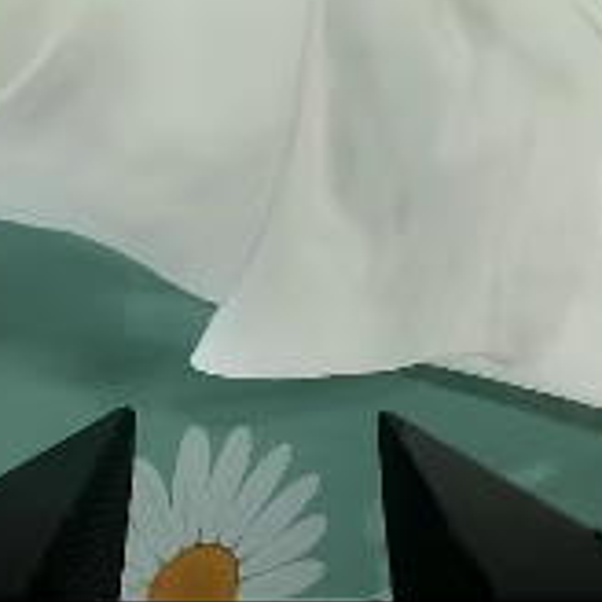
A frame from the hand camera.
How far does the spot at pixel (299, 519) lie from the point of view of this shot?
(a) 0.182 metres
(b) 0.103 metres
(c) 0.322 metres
(c)
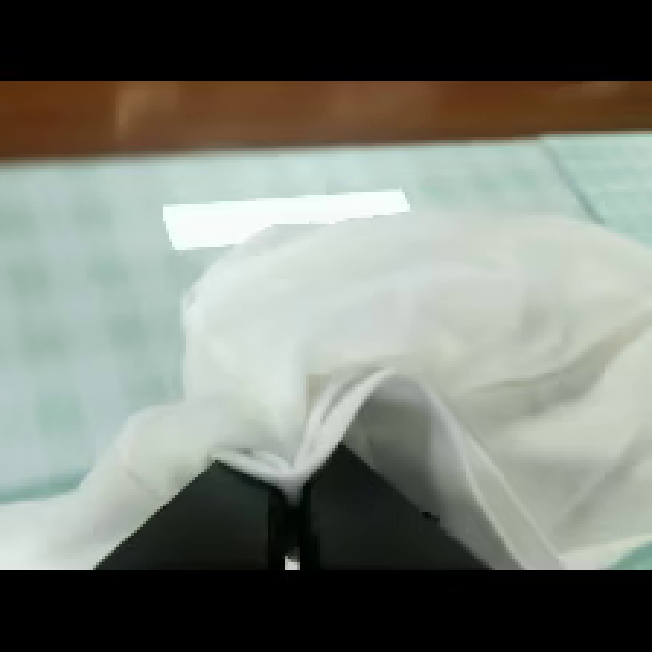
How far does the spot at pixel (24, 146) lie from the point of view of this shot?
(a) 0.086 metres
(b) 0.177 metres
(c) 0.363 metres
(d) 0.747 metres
(d)
